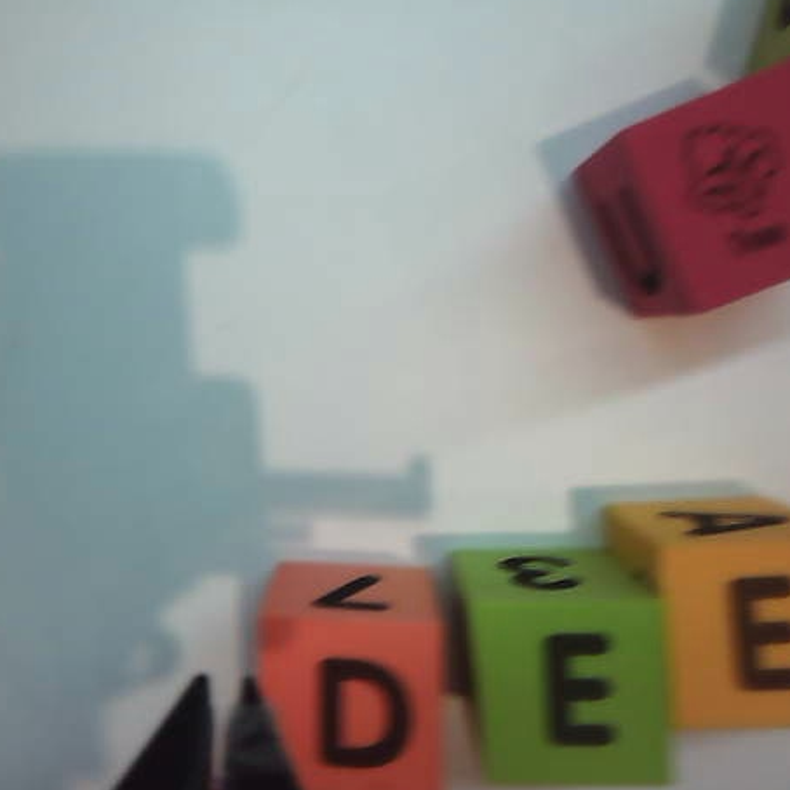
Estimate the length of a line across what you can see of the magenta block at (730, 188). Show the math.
Physical size ≈ 4.9 cm
Endpoints: (692, 100), (772, 284)
Size in the image = √((772 - 692)² + (284 - 100)²) = 201 px
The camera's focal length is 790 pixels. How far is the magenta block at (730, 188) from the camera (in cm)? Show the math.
Depth = focal length × physical size / size in the image = 790 × 4.9 / 201 = 19.3 cm
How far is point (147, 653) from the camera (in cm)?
27.4
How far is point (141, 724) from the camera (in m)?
0.277
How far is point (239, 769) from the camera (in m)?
0.080
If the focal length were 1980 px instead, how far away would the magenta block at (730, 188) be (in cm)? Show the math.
Depth = focal length × physical size / size in the image = 1980 × 4.9 / 201 = 48.3 cm
